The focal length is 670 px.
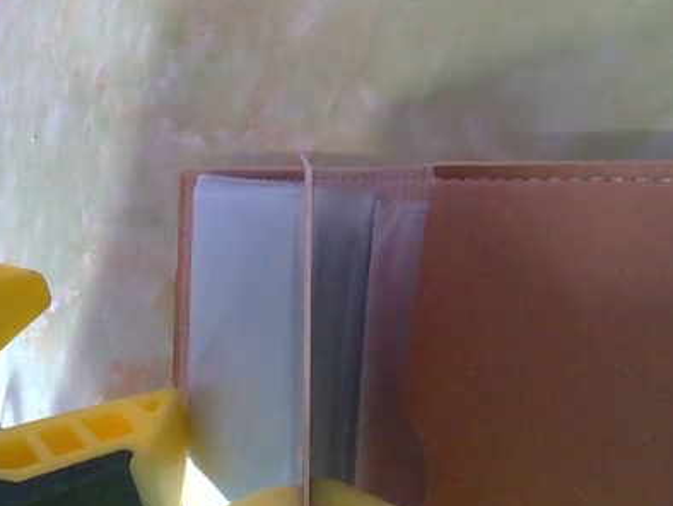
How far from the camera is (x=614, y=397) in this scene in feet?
0.296

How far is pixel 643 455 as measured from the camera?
86mm

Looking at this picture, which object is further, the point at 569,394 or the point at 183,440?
the point at 183,440

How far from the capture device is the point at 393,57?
13.6 cm

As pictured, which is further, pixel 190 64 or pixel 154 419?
pixel 190 64

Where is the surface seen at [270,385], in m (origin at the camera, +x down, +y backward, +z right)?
(0.030, -0.150, -0.015)

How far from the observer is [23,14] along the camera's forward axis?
417 mm

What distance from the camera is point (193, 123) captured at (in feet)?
0.679

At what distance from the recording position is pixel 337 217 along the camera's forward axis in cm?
13.8

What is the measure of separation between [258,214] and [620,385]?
87 millimetres

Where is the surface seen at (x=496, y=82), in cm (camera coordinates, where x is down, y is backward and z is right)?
(-2.9, -11.5, 2.7)

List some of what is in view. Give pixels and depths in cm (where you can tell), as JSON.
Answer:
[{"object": "thin red-orange credit card", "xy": [306, 342]}, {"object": "tan-brown card holder", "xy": [595, 341], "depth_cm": 9.3}]

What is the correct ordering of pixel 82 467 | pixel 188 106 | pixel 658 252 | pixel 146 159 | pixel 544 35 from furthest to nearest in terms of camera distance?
pixel 146 159 > pixel 188 106 > pixel 82 467 > pixel 544 35 > pixel 658 252

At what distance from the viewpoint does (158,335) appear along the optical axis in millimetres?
218

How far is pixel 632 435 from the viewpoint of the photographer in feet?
0.288

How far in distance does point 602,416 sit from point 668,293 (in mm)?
19

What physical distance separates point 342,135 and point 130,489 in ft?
0.298
